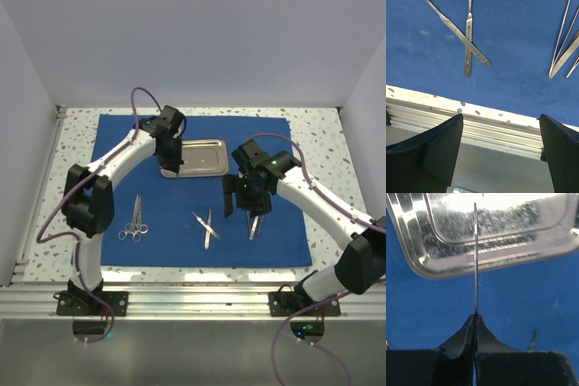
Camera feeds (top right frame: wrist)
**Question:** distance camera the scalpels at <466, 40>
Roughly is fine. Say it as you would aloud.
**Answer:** Twenty-four centimetres

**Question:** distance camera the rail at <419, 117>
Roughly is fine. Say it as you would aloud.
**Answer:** Forty centimetres

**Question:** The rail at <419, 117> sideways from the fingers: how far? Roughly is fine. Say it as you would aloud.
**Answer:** Left twenty-one centimetres

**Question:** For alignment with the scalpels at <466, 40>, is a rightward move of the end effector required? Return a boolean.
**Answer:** False

